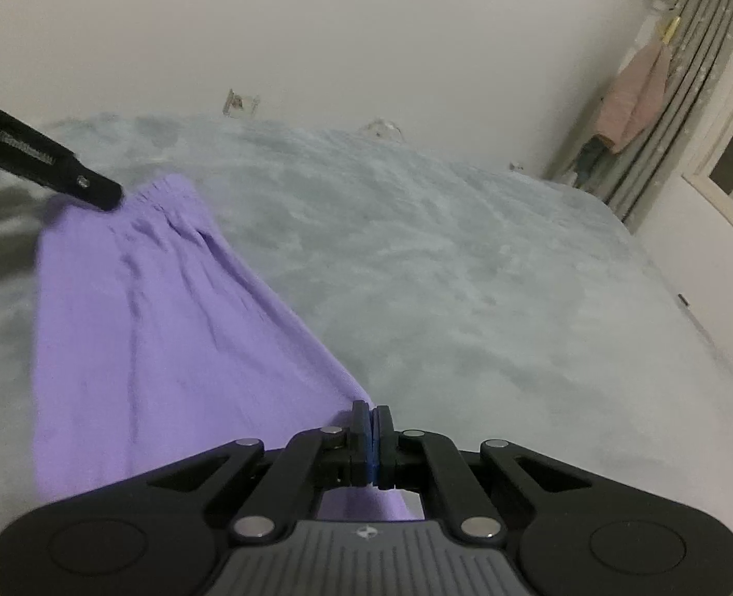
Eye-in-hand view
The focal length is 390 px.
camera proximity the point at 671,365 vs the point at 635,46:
the point at 671,365
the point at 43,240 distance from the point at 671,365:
729 millimeters
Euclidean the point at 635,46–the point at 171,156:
2494 millimeters
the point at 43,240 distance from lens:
169 millimeters
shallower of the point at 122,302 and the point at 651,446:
the point at 122,302
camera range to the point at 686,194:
1472 millimeters
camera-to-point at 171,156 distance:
285 millimeters
